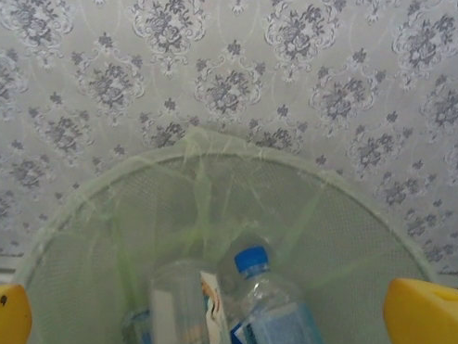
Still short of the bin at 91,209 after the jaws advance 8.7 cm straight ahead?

Yes.

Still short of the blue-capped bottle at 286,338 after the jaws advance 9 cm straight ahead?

Yes.

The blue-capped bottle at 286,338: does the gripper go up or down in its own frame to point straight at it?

Down.

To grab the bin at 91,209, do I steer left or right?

Left.

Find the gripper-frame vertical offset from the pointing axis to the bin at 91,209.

Down: 6.9 cm.

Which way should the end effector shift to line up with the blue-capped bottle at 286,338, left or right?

Right.

